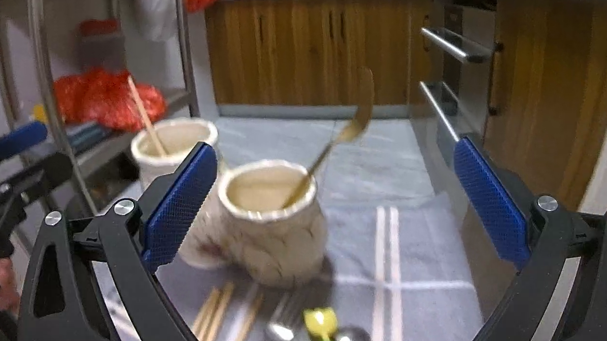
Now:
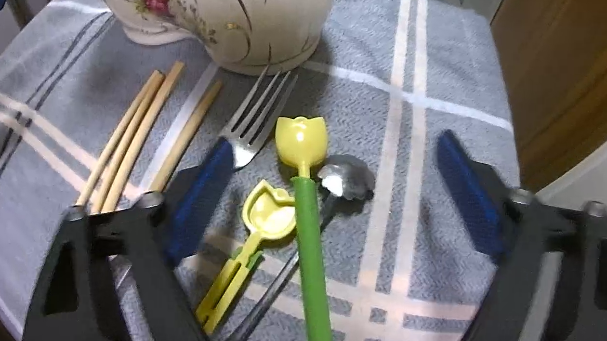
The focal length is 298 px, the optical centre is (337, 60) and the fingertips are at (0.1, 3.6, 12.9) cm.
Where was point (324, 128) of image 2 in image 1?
[334, 314]
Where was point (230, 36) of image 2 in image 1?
[267, 271]
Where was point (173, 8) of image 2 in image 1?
[225, 253]
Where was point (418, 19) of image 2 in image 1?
[391, 230]
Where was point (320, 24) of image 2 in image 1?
[321, 255]
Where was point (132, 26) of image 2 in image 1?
[192, 258]
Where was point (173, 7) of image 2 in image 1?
[225, 253]
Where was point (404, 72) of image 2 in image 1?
[384, 271]
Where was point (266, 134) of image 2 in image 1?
[298, 321]
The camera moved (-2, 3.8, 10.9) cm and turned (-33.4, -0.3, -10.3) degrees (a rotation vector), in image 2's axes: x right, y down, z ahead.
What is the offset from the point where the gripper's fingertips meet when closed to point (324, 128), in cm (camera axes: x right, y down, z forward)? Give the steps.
Same point in image 1: (334, 314)
Lens distortion: too large to triangulate
Depth by eye ≈ 13.6 cm
Right of the camera = (x - centre x) * depth / focal length = (324 - 337) * 13.6 / 298 = -0.6 cm
Down from the camera = (y - centre y) * depth / focal length = (128 - 60) * 13.6 / 298 = 3.1 cm
From the fingertips = (right, down, depth) - fingertips = (-0.6, 3.1, 13.6) - (0.1, 3.6, 12.9) = (-0.7, -0.5, 0.7) cm
Between the fingers? maybe
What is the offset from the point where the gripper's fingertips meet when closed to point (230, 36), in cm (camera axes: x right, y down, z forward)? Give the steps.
Same point in image 1: (267, 271)
Lens distortion: too large to triangulate
Depth by eye ≈ 13.6 cm
Right of the camera ≈ -5.1 cm
Down from the camera ≈ -1.1 cm
From the fingertips = (right, down, depth) - fingertips = (-5.1, -1.1, 13.6) - (0.1, 3.6, 12.9) = (-5.2, -4.7, 0.7) cm
Between the fingers? no
